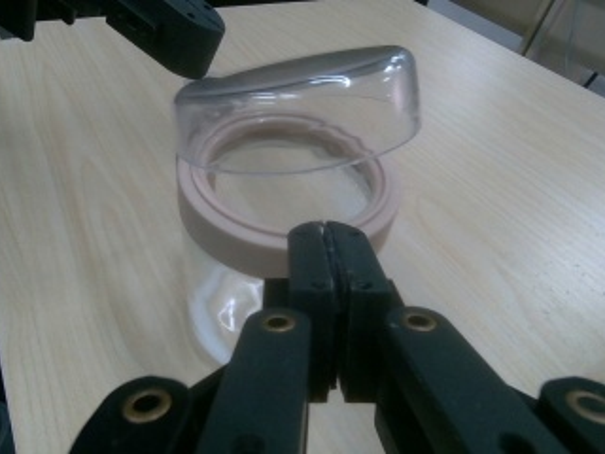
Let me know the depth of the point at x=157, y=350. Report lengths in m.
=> 0.187
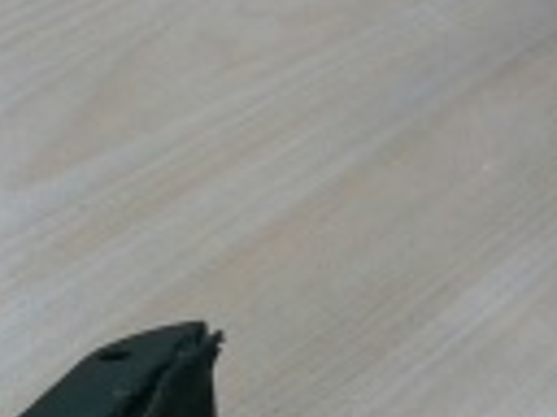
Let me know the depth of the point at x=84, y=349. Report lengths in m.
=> 0.191
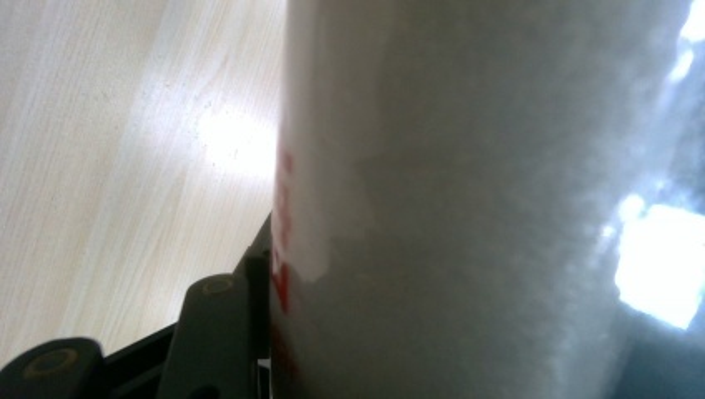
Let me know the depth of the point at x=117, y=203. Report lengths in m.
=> 0.204
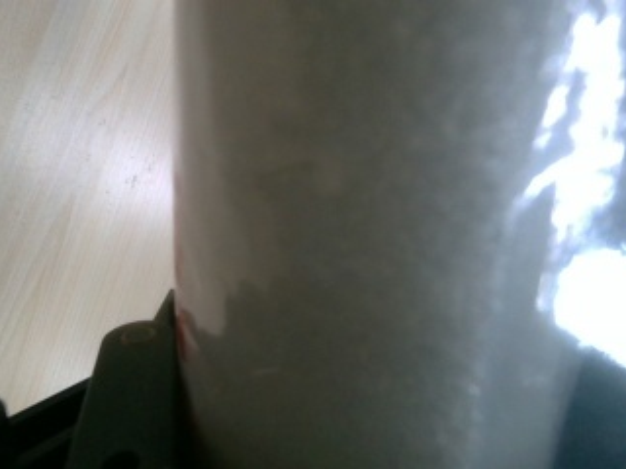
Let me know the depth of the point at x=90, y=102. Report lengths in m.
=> 0.245
